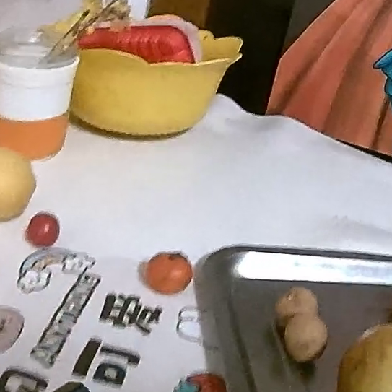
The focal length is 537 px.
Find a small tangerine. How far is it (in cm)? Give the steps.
Position in the image: (168, 272)
Opposite edges: (139, 273), (193, 273)
Size in the image = 193 − 139 = 54 px
Physical size ≈ 3.6 cm
Depth = focal length × physical size / size in the image = 537 × 3.6 / 54 = 35.8 cm
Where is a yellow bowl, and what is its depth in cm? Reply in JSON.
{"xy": [152, 92], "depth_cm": 49.0}
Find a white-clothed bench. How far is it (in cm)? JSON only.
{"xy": [274, 191], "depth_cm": 52.1}
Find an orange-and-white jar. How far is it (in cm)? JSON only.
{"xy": [29, 105], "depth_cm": 41.8}
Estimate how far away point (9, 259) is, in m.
0.338
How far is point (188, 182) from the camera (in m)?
0.497
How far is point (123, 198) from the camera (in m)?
0.444
